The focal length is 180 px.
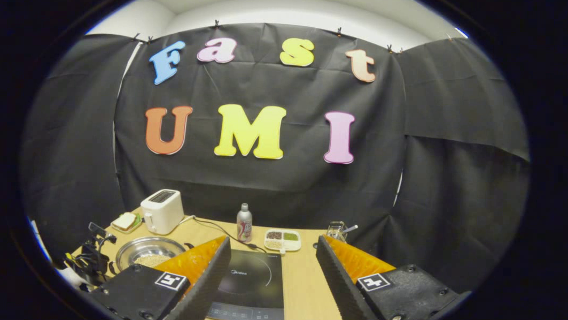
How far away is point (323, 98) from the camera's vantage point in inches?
34.62

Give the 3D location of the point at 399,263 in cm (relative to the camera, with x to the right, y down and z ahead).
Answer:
(72.1, 67.1, 67.5)

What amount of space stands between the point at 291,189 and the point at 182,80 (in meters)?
0.973

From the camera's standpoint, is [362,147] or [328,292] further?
[362,147]

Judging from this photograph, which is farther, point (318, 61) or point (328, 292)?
point (318, 61)

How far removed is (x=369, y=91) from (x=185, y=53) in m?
1.184

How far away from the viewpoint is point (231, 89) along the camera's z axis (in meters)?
0.845

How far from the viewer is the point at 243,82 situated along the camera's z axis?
851 millimetres

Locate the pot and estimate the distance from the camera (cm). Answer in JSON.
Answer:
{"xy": [149, 250], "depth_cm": 40.6}

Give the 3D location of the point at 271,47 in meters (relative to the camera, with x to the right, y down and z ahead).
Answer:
(-0.063, -0.787, 0.842)

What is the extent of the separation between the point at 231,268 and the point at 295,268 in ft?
0.763

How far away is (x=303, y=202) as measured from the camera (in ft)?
3.008

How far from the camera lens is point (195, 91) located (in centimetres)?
81.4

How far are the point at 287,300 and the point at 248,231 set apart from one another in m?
0.376

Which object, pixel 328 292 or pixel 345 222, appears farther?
pixel 345 222

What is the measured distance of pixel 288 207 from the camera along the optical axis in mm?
918

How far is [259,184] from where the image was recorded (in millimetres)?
899
